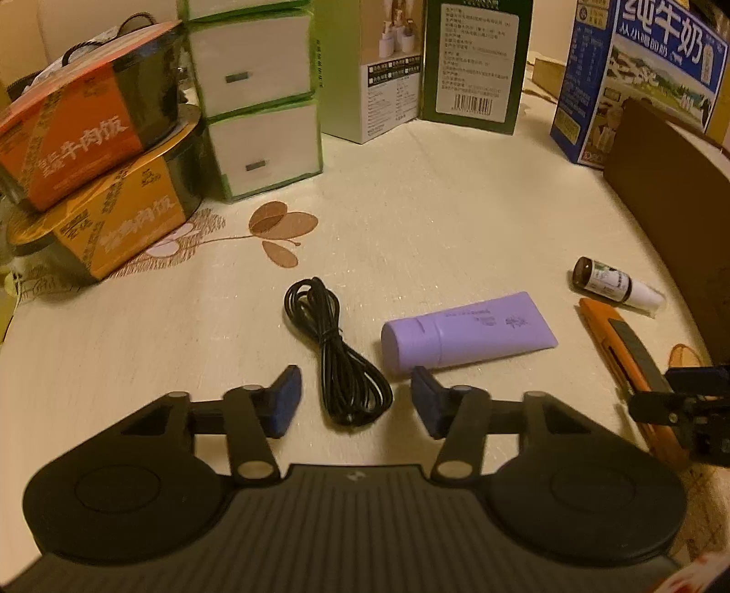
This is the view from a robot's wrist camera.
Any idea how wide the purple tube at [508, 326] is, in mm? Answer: 31
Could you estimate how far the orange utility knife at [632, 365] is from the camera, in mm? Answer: 151
